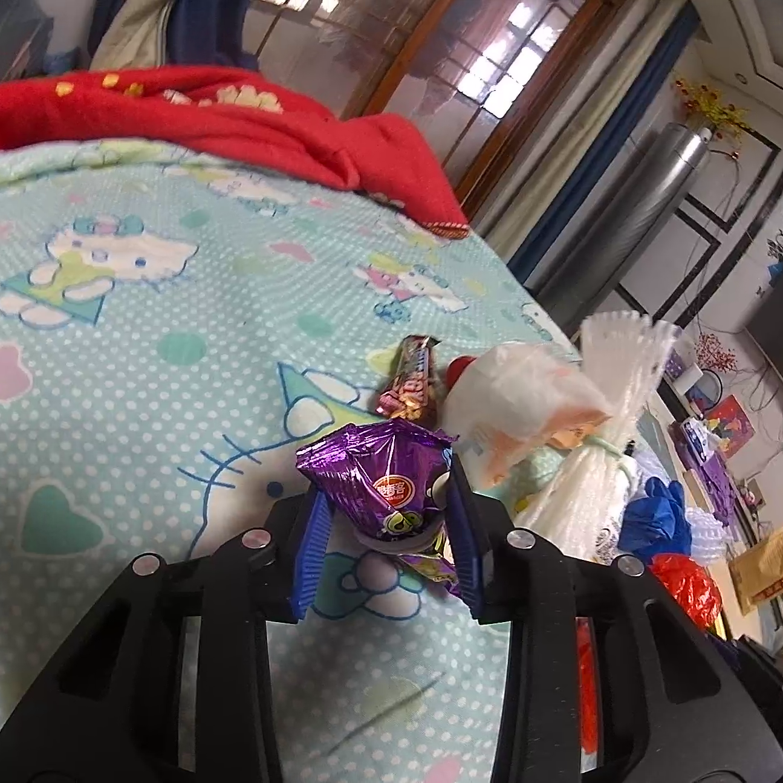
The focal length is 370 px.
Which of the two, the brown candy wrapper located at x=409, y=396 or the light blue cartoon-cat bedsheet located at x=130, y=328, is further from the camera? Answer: Given the brown candy wrapper located at x=409, y=396 and the light blue cartoon-cat bedsheet, the farther one from the lens is the brown candy wrapper.
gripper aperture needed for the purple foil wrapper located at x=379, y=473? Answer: The true width of the purple foil wrapper located at x=379, y=473 is 41 mm.
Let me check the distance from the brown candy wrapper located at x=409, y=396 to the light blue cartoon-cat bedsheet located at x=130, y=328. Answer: Measured point to point, the brown candy wrapper located at x=409, y=396 and the light blue cartoon-cat bedsheet located at x=130, y=328 are 141 mm apart.
